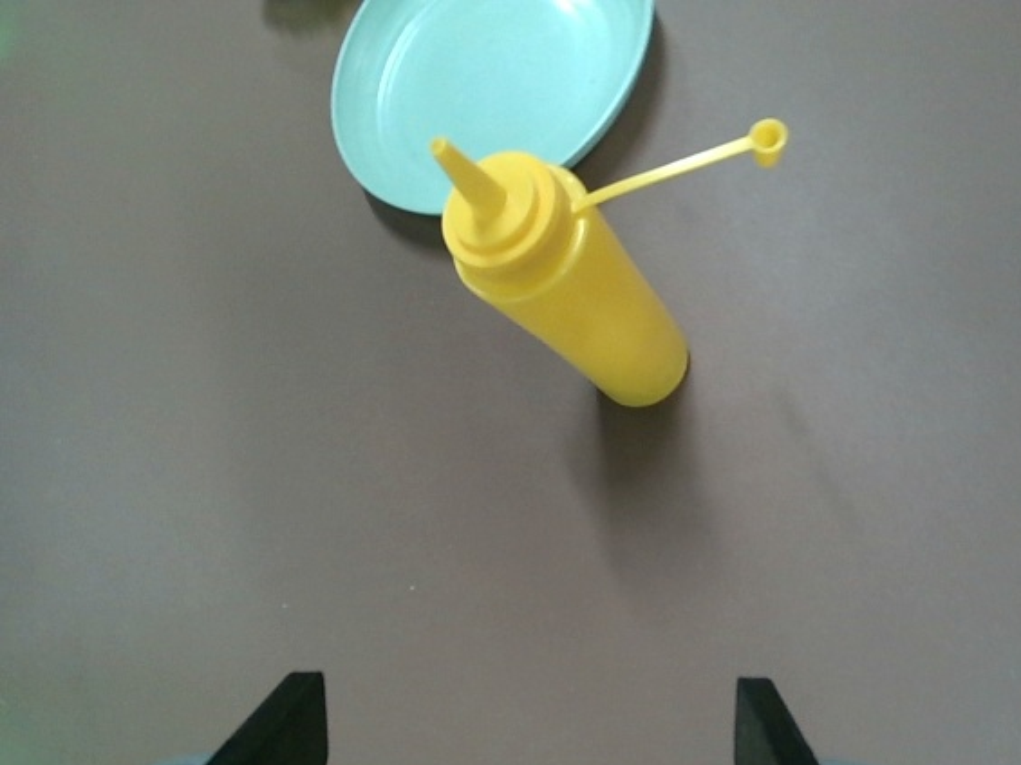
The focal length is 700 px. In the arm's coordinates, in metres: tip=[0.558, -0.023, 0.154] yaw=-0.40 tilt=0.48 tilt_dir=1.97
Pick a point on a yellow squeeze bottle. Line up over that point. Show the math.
Yellow squeeze bottle: pixel (528, 236)
Where the gripper would land: (681, 643)
Gap right in the image ≈ -0.008 m
Gap up in the image ≈ 0.124 m
Image right, in the arm's axes = (cos(yaw), sin(yaw)) = (cos(-0.40), sin(-0.40)) = (0.921, -0.389)
Image up, in the arm's axes = (-sin(yaw), cos(yaw)) = (0.389, 0.921)
Move = gap right × image right + gap up × image up = -0.008 × (0.921, -0.389) + 0.124 × (0.389, 0.921) = (0.041, 0.117) m
Target = tip + move = (0.558, -0.023) + (0.041, 0.117) = (0.599, 0.094) m
Length of the move = √(0.041² + 0.117²) = 0.124 m
Lined up already (within 0.02 m)? 0.124 ≥ 0.02, so no
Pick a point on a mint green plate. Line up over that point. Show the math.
Mint green plate: pixel (532, 76)
Where the gripper would land: (681, 643)
Gap right in the image ≈ -0.072 m
Gap up in the image ≈ 0.307 m
Image right, in the arm's axes = (cos(yaw), sin(yaw)) = (cos(-0.40), sin(-0.40)) = (0.921, -0.389)
Image up, in the arm's axes = (-sin(yaw), cos(yaw)) = (0.389, 0.921)
Move = gap right × image right + gap up × image up = -0.072 × (0.921, -0.389) + 0.307 × (0.389, 0.921) = (0.053, 0.311) m
Target = tip + move = (0.558, -0.023) + (0.053, 0.311) = (0.611, 0.288) m
Length of the move = √(0.053² + 0.311²) = 0.315 m
Lined up already (within 0.02 m)? 0.315 ≥ 0.02, so no
